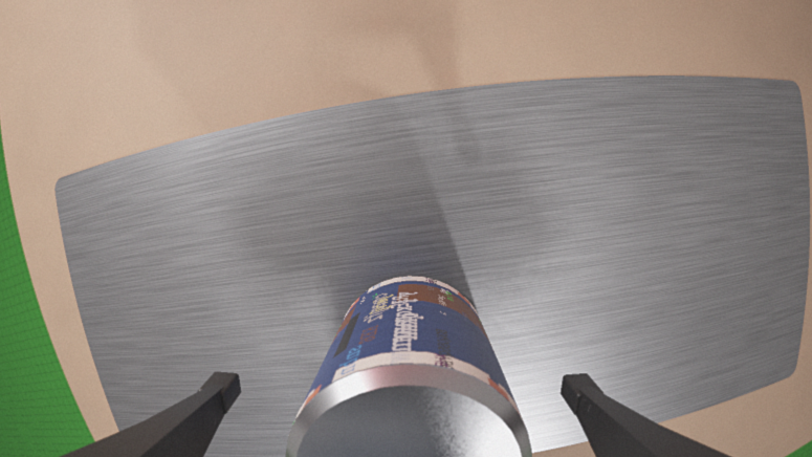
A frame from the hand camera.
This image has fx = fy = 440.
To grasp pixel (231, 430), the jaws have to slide left.
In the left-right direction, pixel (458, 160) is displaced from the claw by 2.7 cm to the right.
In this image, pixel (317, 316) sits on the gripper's left.
